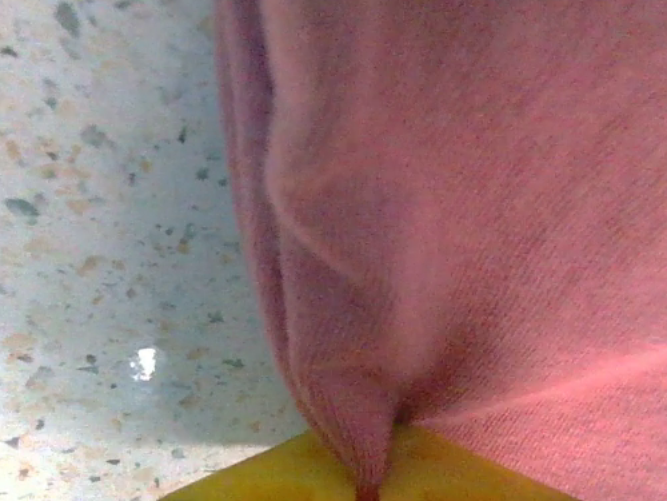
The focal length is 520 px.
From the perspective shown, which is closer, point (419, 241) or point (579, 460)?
point (419, 241)

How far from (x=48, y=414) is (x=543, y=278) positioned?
8.3 centimetres

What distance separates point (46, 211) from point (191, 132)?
0.076 ft

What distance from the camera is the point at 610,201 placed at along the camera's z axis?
0.07 meters

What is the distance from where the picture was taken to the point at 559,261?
0.251 feet

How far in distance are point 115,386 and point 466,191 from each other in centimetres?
6.4

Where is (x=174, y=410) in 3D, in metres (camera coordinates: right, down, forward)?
(-0.027, 0.027, 0.090)

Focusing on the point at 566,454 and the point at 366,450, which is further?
the point at 566,454

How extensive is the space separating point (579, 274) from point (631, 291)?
0.034 feet

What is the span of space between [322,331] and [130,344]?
0.103ft

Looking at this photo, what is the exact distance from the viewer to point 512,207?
7.4 cm

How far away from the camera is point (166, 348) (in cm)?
8.4

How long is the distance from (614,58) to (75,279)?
0.08 m

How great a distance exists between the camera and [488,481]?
0.223 feet

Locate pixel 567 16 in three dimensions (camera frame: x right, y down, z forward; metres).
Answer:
(0.030, -0.030, 0.065)

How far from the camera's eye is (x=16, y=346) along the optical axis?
3.21 inches

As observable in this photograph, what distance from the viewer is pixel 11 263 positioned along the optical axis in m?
0.07

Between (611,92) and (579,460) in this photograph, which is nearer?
(611,92)

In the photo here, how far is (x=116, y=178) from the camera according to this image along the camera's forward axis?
0.235ft

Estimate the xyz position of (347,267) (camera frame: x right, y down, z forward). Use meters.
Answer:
(0.002, 0.003, 0.074)

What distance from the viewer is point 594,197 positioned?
0.07 meters
